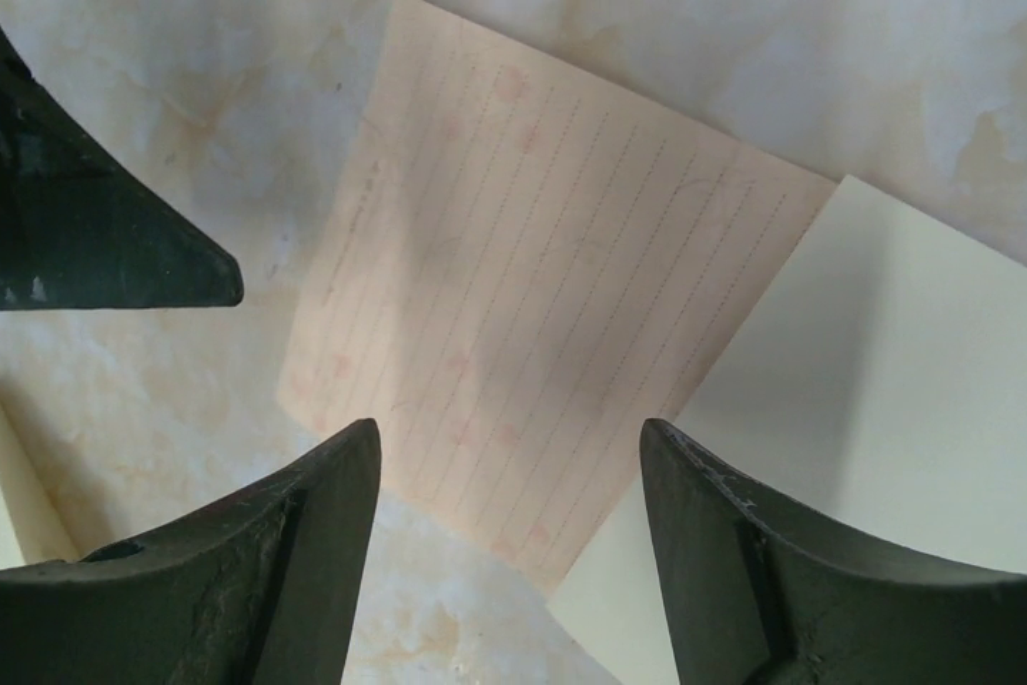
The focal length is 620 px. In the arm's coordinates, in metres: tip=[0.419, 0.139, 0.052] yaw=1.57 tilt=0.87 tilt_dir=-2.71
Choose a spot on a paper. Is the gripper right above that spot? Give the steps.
Paper: at (562, 231)
Going straight down, the gripper lands at: (563, 407)
Offset right in the picture ≈ 0.001 m
Offset up in the picture ≈ 0.050 m
Picture right, in the arm's axes = (cos(yaw), sin(yaw)) = (cos(1.57), sin(1.57)) = (0.001, 1.000)
Picture up, in the arm's axes = (-sin(yaw), cos(yaw)) = (-1.000, 0.001)
Move = offset right * picture right + offset up * picture up = 0.001 * (0.001, 1.000) + 0.050 * (-1.000, 0.001) = (-0.050, 0.001) m
Target = tip + move = (0.419, 0.139) + (-0.050, 0.001) = (0.369, 0.140) m
Distance to move = sqrt((-0.050)^2 + 0.001^2) = 0.050 m
Lined up (within 0.02 m)? 0.050 >= 0.02, so no
